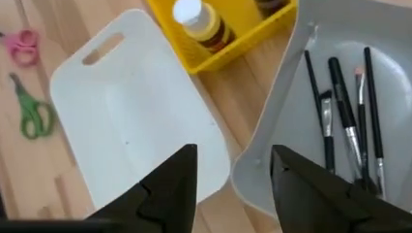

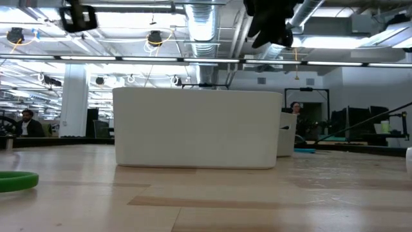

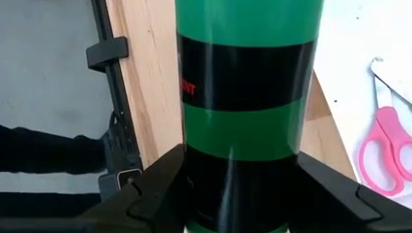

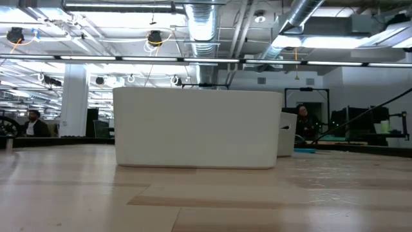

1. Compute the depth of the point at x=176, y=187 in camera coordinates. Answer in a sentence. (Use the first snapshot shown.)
The depth of the point at x=176, y=187 is 7.4 cm.
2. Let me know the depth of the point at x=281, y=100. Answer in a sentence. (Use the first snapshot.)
The point at x=281, y=100 lies at roughly 31.0 cm from the camera.
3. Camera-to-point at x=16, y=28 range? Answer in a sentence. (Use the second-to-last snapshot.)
The scene depth at the point at x=16, y=28 is 159.6 cm.
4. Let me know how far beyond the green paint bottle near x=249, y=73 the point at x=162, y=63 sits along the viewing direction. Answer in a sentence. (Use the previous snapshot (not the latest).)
The distance from the camera to the point at x=162, y=63 exceeds that to the green paint bottle near x=249, y=73 by 30.7 cm.
